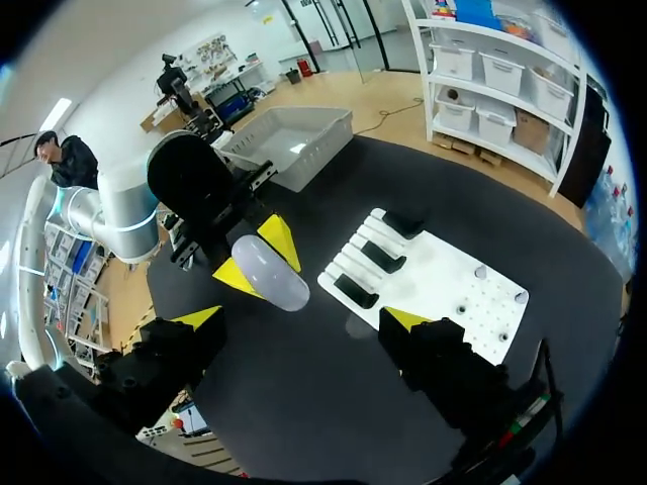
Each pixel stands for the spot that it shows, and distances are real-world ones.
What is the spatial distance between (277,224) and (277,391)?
0.831 feet

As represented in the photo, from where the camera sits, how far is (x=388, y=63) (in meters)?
2.354

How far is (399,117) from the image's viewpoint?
66.68 inches

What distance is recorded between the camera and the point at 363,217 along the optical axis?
13.83 inches

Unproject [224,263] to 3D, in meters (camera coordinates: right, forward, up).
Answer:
(-0.061, 0.143, -0.020)

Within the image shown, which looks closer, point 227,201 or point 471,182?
point 227,201

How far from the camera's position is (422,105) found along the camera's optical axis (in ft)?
5.551

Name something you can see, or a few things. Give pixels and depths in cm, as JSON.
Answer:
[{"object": "case", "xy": [271, 271], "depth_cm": 11.3}]

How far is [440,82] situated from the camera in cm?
91.6

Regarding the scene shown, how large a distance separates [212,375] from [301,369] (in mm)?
173

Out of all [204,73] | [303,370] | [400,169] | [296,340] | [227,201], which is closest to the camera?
[227,201]

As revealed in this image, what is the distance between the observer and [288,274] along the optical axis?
118 millimetres

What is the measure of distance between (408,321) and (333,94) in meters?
3.100

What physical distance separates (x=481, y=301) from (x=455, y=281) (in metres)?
0.050

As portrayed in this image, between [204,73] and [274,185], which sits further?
[204,73]

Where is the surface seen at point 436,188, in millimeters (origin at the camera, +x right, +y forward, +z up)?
(223, 326, 84)

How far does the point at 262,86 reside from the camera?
11.212 feet

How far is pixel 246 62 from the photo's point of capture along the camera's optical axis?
3.085 metres
